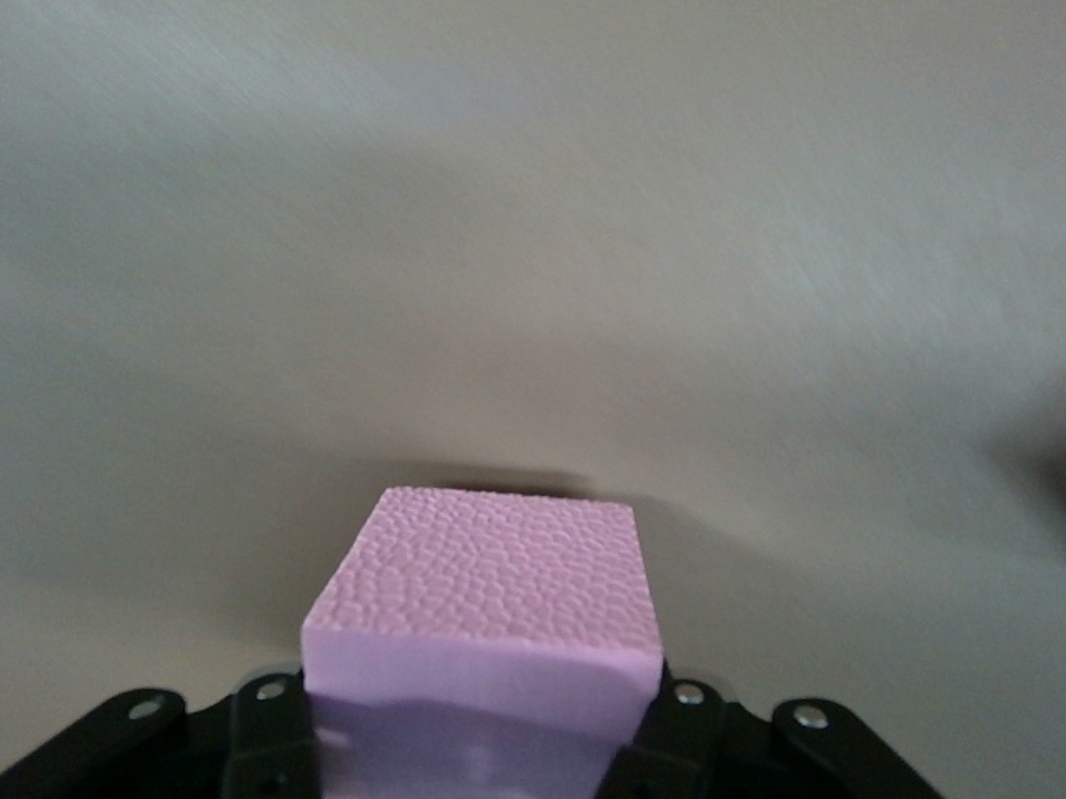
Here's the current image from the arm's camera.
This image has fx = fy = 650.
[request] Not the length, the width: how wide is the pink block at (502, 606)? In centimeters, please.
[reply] 6.0 centimeters
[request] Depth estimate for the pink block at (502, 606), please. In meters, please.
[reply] 0.114 meters
